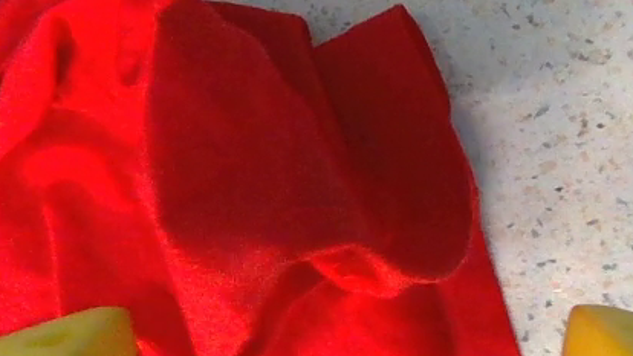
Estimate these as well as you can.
Fingertips to the red cloth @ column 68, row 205, what's the distance (centimetres)? No need to be exact. Spell it out. -> eighteen centimetres
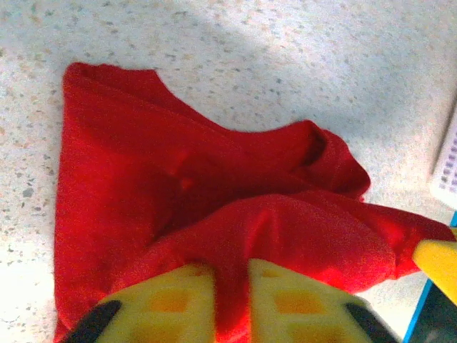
Fingertips to the red cloth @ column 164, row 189, what's the distance (centimetres)? No need to be exact. Spell it out. -> eight centimetres
